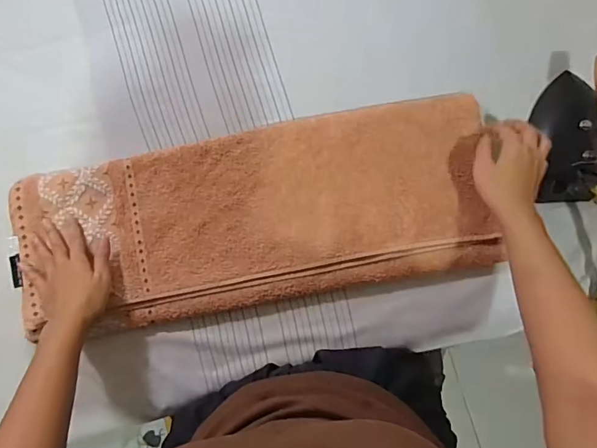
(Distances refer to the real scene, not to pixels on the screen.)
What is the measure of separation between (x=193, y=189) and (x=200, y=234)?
0.066 metres

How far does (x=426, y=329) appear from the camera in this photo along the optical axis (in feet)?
2.100

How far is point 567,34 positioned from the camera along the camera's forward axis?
664 millimetres

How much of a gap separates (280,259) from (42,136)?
41.5cm

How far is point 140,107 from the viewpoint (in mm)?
669

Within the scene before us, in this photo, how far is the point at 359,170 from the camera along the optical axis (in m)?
0.635

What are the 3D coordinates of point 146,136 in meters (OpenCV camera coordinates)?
(-0.238, -0.136, 0.671)

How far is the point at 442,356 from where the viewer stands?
136.7 centimetres

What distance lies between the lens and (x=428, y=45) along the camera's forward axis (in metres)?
0.679

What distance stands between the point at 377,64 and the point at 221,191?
31.1cm

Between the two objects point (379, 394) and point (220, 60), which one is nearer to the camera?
point (379, 394)

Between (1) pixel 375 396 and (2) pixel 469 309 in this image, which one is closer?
(1) pixel 375 396

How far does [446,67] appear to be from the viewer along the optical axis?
68.3cm

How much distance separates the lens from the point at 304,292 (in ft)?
2.074

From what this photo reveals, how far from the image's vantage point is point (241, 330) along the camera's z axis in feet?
2.107

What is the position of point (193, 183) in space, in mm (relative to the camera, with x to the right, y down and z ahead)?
(-155, -60, 635)

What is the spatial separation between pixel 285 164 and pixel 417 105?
21.0 centimetres

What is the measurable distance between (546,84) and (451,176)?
21.4 cm

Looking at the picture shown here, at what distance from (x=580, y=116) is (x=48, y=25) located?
79.6cm

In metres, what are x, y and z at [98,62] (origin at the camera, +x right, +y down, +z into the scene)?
(-0.309, -0.249, 0.655)
